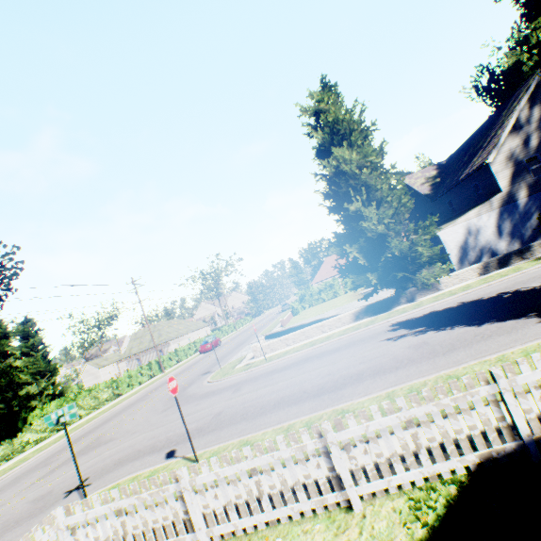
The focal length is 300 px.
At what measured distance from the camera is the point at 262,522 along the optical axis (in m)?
4.73

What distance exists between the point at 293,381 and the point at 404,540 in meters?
8.59

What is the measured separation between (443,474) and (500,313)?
8.45m

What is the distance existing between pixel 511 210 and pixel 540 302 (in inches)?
578

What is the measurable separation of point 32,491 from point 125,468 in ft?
15.4

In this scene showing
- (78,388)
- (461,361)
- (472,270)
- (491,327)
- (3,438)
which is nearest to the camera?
(461,361)

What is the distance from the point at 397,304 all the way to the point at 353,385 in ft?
36.6

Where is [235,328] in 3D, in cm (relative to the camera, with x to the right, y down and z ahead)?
(-800, 1304, 6773)

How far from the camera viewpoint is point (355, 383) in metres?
9.42

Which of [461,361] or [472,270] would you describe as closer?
[461,361]

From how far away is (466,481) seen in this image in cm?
425

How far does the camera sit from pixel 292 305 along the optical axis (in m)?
44.2

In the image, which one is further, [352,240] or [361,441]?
[352,240]

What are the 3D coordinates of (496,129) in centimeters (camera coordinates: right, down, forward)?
(1707, -1066, 2299)

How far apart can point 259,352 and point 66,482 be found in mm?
11825

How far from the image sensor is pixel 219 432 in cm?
978

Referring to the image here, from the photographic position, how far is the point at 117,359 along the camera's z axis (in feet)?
232

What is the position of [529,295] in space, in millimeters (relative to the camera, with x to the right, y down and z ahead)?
(9607, 930, 11346)

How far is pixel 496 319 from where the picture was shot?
10.2 m

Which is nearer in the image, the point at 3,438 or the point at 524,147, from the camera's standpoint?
the point at 524,147

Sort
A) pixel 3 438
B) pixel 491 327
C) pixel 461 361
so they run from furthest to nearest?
pixel 3 438 > pixel 491 327 > pixel 461 361

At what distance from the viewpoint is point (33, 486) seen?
38.0 ft

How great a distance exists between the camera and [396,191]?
1842 centimetres
